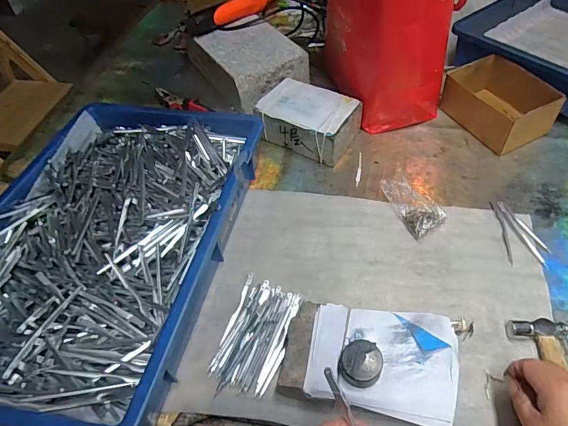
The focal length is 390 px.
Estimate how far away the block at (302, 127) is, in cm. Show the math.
Edges: (259, 99), (354, 137)
Physical size ≈ 16.8 cm
Size in the image = √((354 - 259)² + (137 - 99)²) = 102 px
Depth = focal length · physical size / size in the image = 390 · 16.8 / 102 = 64.2 cm
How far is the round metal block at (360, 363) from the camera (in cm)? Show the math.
Edges: (361, 339), (361, 388)
Physical size ≈ 4.6 cm
Size in the image = 388 - 339 = 49 px
Depth = focal length · physical size / size in the image = 390 · 4.6 / 49 = 36.6 cm
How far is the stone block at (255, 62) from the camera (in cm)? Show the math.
Edges: (188, 56), (309, 57)
Physical size ≈ 22.7 cm
Size in the image = √((309 - 188)² + (57 - 56)²) = 121 px
Depth = focal length · physical size / size in the image = 390 · 22.7 / 121 = 73.2 cm
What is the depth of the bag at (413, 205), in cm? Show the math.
Edges: (388, 178), (427, 235)
Physical size ≈ 9.6 cm
Size in the image = √((427 - 388)² + (235 - 178)²) = 69 px
Depth = focal length · physical size / size in the image = 390 · 9.6 / 69 = 54.3 cm
